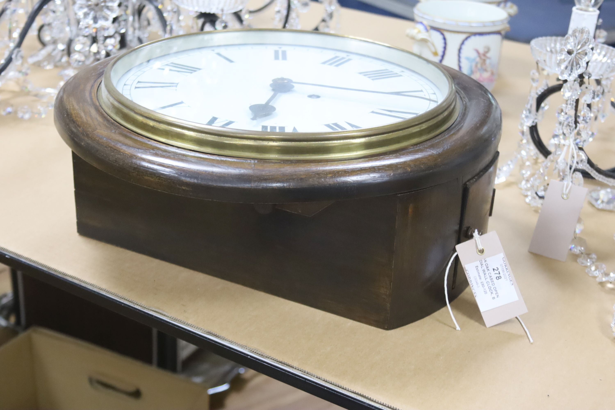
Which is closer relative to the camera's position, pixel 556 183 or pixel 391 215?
pixel 391 215

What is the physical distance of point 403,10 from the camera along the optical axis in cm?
295

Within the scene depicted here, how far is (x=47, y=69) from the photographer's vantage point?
59.6 inches

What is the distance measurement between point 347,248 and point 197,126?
217mm

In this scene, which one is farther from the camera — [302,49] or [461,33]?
[461,33]

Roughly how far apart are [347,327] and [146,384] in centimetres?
50

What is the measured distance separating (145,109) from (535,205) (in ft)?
2.18

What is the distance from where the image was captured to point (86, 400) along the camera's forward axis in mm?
1169

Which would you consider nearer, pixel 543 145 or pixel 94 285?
pixel 94 285

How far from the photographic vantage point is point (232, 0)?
1.27 metres

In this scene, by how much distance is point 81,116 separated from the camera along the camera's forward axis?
774 millimetres

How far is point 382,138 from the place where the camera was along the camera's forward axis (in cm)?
70

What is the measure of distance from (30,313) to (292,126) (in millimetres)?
878

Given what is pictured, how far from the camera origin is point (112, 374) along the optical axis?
113cm

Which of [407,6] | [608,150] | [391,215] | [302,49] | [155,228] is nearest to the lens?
[391,215]

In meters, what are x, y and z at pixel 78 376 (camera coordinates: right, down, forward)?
(-0.42, 0.31, 1.16)

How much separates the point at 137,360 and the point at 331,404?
1.26 ft

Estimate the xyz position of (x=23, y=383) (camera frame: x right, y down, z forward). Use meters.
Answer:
(-0.52, 0.33, 1.18)

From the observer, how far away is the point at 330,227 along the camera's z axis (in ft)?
2.40

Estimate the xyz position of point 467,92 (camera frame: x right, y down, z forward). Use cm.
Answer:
(22, -15, 88)

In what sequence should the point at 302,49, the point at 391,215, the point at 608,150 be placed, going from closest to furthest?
the point at 391,215 < the point at 302,49 < the point at 608,150

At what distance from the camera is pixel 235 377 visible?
1305 millimetres

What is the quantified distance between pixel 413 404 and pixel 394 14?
2.66 meters
